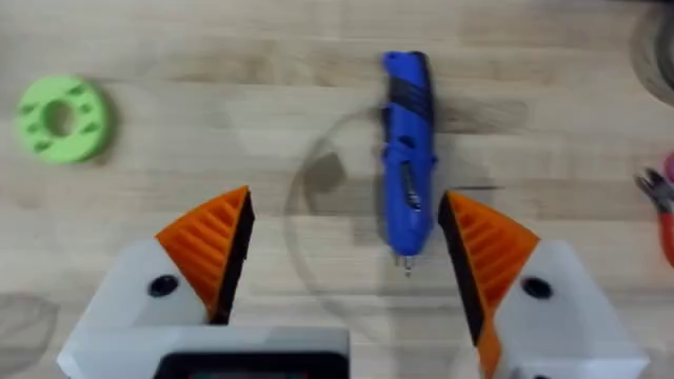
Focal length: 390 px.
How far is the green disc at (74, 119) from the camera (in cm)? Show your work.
Actual span ~ 9.1 cm
Edge pixels: (18, 119), (107, 119)
Apparent span = 107 - 18 = 89 px
Distance from the camera = focal length * actual span / apparent span = 390 * 9.1 / 89 = 39.9 cm
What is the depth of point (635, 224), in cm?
41.9
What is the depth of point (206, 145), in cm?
41.2
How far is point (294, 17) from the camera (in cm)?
40.2
